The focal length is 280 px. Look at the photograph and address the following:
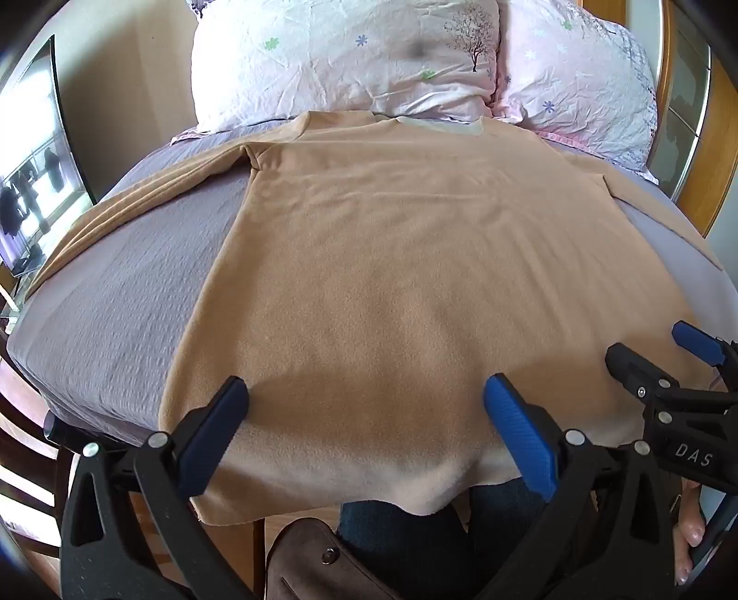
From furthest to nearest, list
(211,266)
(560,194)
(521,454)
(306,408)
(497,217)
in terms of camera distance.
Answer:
(560,194) → (497,217) → (211,266) → (306,408) → (521,454)

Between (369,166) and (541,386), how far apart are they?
0.224 metres

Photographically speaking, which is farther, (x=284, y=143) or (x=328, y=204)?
(x=284, y=143)

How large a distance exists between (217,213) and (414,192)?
0.163 metres

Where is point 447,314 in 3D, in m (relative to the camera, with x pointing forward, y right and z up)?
(0.140, 0.041, -0.007)

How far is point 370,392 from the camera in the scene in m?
0.115

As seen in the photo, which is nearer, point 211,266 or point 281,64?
point 211,266

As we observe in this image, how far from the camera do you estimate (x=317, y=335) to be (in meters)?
0.132

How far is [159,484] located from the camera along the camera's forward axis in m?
0.045

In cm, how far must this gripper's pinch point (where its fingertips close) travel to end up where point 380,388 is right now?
1.6

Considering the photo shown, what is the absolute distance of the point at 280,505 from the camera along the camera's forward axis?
97 millimetres

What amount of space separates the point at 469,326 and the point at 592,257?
0.141m

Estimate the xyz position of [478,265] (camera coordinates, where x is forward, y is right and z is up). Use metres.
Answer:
(0.162, 0.068, 0.021)

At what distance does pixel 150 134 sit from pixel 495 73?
805 millimetres

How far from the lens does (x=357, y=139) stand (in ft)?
0.954

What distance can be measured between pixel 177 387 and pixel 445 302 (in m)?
0.141

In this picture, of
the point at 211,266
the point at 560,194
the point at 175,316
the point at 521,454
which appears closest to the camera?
the point at 521,454

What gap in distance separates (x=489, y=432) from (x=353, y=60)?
0.462 m

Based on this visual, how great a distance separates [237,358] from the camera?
12.3cm

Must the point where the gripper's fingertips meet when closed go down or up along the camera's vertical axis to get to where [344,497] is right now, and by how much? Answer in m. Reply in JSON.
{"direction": "down", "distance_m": 0.051}

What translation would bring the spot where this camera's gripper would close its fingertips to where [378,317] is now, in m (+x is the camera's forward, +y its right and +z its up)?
(0.008, 0.006, 0.026)

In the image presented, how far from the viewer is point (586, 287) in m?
0.151

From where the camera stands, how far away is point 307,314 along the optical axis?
0.140 m

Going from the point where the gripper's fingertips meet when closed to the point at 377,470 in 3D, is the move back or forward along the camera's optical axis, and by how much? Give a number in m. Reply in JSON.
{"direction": "back", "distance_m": 0.033}

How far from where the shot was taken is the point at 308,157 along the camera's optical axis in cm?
25.1

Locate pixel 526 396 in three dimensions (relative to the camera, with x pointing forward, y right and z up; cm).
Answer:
(11.1, 7.4, -4.5)

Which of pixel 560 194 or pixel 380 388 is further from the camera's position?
pixel 560 194
